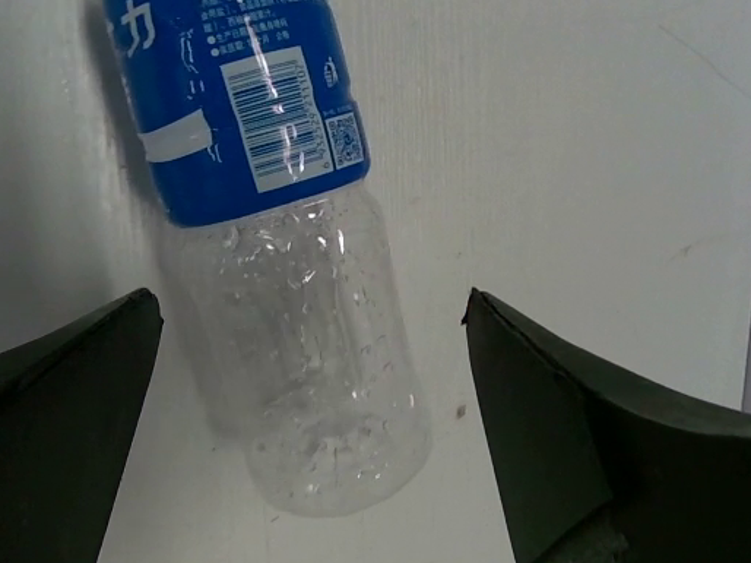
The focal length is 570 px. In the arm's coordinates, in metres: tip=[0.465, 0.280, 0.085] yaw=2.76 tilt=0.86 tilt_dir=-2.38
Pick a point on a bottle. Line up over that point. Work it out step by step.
Bottle: pixel (216, 8)
Spot straight below the gripper: (286, 289)
Offset right in the image ≈ -0.022 m
Offset up in the image ≈ 0.072 m
Image right, in the arm's axes = (cos(yaw), sin(yaw)) = (cos(2.76), sin(2.76)) = (-0.928, 0.372)
Image up, in the arm's axes = (-sin(yaw), cos(yaw)) = (-0.372, -0.928)
Move = offset right × image right + offset up × image up = -0.022 × (-0.928, 0.372) + 0.072 × (-0.372, -0.928) = (-0.006, -0.075) m
Target = tip + move = (0.465, 0.280) + (-0.006, -0.075) = (0.459, 0.205) m
Distance to move = √((-0.006)² + (-0.075)²) = 0.075 m
Lined up already (within 0.02 m)? 0.075 ≥ 0.02, so no
